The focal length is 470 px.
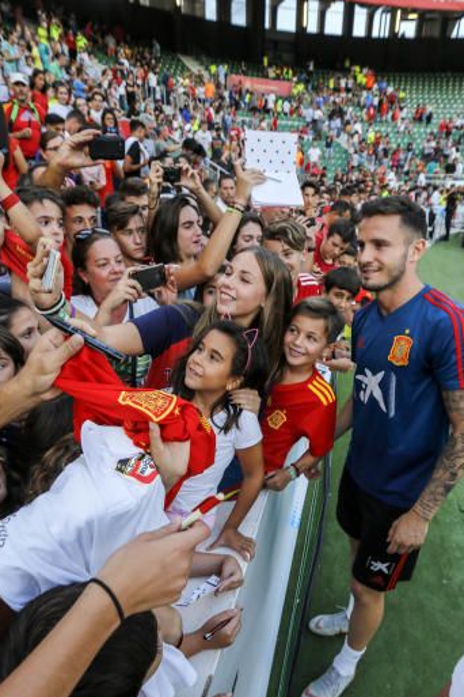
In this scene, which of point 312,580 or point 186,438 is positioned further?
point 312,580

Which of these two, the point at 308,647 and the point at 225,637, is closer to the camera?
the point at 225,637

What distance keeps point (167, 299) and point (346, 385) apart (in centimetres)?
319

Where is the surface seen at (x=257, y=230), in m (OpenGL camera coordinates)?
(0.19, 0.90, -3.75)

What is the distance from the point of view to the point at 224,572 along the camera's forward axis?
5.53 ft

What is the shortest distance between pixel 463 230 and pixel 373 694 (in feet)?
58.0

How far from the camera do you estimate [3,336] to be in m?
2.03

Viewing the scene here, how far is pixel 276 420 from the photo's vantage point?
2.35 metres

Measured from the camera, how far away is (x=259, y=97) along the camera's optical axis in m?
25.0

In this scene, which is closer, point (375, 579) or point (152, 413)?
point (152, 413)

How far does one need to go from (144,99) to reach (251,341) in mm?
17029

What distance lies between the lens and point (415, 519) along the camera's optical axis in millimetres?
1887

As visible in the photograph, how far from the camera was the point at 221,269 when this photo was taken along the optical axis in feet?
9.76

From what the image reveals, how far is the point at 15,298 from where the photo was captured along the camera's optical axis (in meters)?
2.35

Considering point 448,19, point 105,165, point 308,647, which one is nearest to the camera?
point 308,647

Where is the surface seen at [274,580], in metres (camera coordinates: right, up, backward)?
(0.22, -1.20, -2.32)

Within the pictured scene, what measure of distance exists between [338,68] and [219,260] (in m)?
33.5

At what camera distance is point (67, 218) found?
343 centimetres

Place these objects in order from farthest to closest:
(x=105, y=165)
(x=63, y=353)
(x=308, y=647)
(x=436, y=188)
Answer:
(x=436, y=188) > (x=105, y=165) > (x=308, y=647) > (x=63, y=353)

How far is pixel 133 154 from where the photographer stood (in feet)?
20.7

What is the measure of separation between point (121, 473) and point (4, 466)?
79 centimetres

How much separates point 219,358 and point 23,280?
1.44 m

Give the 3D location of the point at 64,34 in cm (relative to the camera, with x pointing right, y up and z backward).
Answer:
(-570, 1055, -1684)
